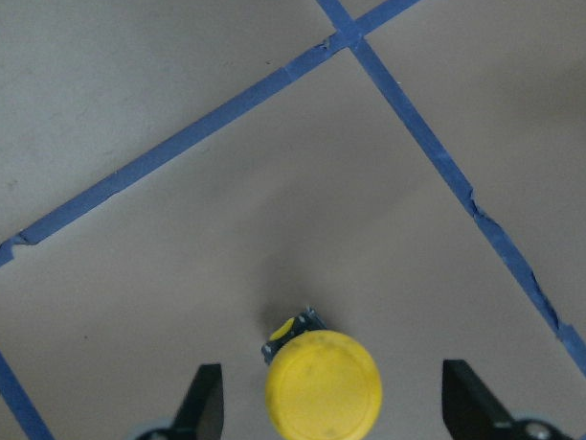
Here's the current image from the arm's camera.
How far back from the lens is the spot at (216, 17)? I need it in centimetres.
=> Roughly 23.8 centimetres.
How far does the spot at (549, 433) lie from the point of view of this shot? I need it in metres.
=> Roughly 0.107 metres.
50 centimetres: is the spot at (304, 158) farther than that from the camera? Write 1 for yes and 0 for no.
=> 0
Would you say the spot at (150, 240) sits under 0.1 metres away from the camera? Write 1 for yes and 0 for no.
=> 0
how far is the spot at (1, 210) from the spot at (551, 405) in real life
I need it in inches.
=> Roughly 11.5 inches.
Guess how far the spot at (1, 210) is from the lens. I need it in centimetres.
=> Roughly 22.6 centimetres.
